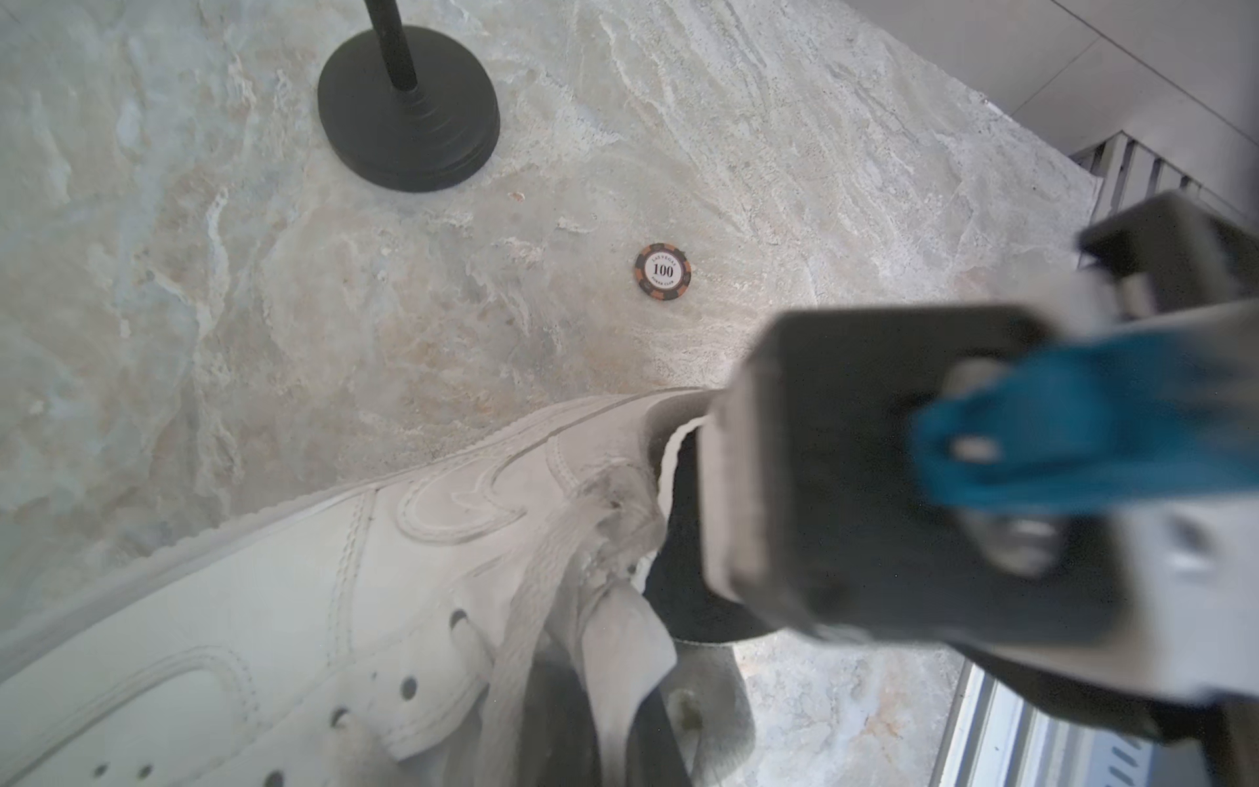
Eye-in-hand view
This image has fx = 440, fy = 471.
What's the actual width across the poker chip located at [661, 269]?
0.040 m
